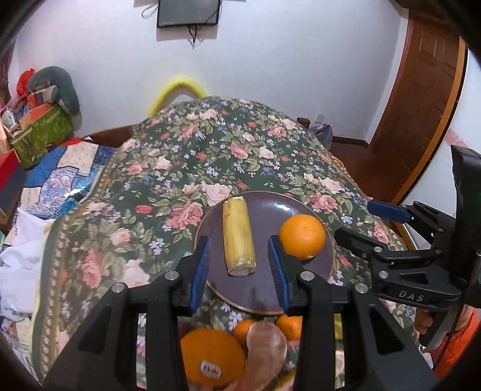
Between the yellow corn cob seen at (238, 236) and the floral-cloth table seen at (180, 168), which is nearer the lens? The yellow corn cob
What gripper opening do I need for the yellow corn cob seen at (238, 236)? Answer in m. 0.037 m
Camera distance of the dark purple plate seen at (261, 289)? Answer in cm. 20.6 cm
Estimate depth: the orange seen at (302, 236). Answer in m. 0.218 m
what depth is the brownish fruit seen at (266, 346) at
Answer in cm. 13.3 cm
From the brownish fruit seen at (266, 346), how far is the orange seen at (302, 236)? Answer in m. 0.137 m
